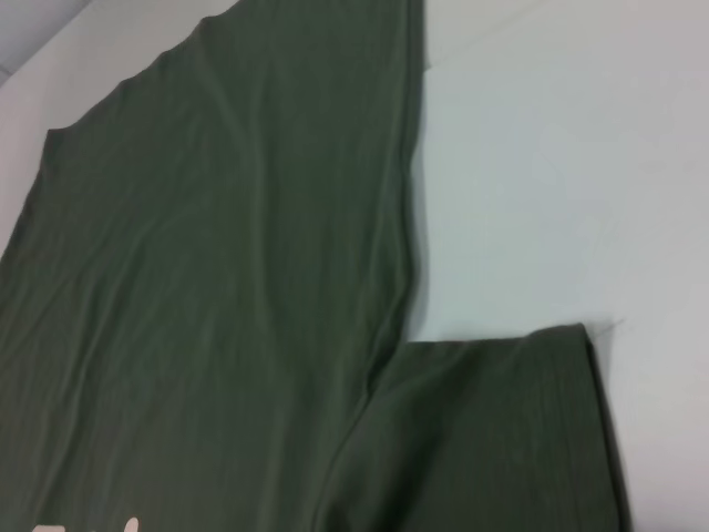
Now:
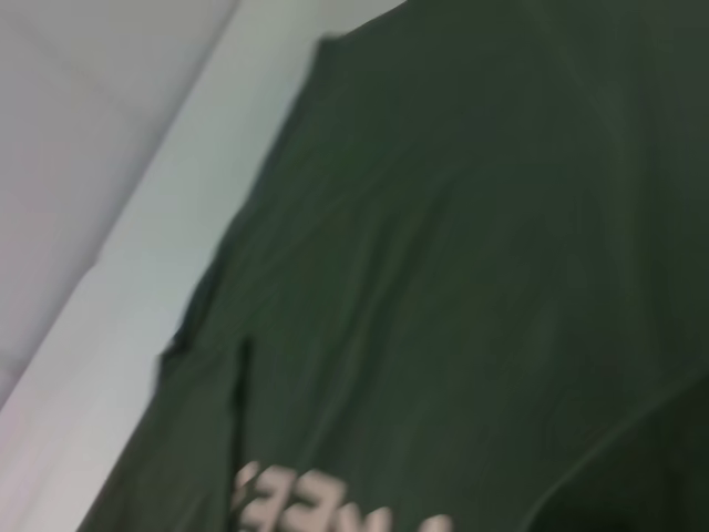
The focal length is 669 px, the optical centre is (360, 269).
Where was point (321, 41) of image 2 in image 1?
[50, 137]
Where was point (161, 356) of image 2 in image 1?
out of view
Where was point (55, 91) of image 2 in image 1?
out of view
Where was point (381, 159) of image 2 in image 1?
[97, 230]
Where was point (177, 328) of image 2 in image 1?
out of view
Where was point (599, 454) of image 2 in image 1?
[239, 420]
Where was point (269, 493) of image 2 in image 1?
out of view
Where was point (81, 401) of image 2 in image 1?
out of view
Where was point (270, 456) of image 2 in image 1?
[9, 523]
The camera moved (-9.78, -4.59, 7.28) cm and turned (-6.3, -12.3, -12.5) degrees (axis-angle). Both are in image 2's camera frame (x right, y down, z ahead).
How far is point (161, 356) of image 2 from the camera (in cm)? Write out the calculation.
Match in image 1: out of view, so can't triangulate
Depth by eye ≈ 58.4 cm
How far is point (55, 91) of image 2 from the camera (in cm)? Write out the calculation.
Match in image 1: out of view, so can't triangulate
Depth by eye ≈ 89.7 cm
